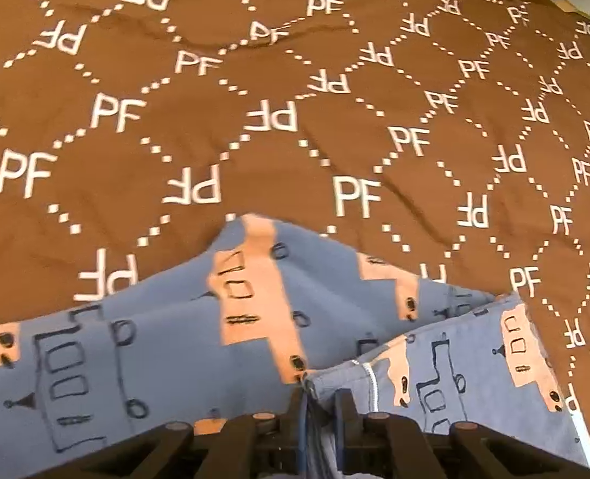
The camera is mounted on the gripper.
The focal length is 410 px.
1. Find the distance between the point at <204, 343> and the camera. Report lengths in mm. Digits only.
178
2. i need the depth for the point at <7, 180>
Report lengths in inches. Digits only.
6.4
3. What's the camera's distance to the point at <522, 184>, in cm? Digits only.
29.3
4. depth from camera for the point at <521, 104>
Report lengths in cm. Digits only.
31.9
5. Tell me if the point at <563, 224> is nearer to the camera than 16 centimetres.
No.
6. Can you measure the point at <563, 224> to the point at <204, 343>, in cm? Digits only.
30.5
